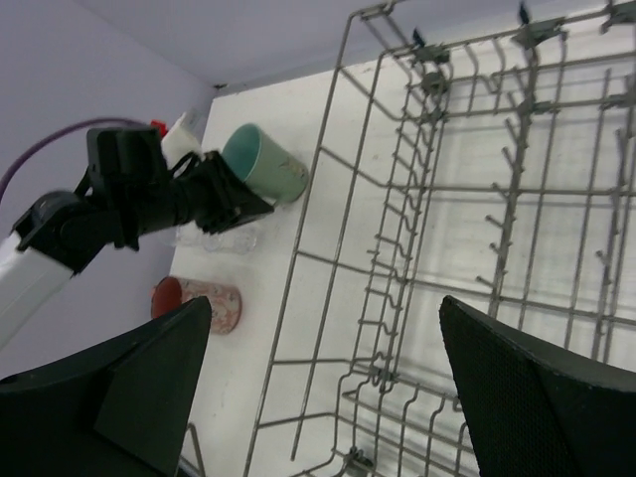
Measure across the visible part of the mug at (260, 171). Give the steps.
True span ≈ 7.6 cm
Endpoints: (248, 186), (281, 147)
Span in the image = √((281 − 248)² + (186 − 147)²) = 51 px
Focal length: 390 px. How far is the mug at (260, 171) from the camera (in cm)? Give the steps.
Distance = focal length × true span / span in the image = 390 × 7.6 / 51 = 58.1 cm
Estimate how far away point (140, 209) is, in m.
0.422
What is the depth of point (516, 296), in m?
0.404
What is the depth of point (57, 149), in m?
0.690
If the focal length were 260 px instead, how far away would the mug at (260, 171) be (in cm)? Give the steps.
Distance = focal length × true span / span in the image = 260 × 7.6 / 51 = 38.7 cm
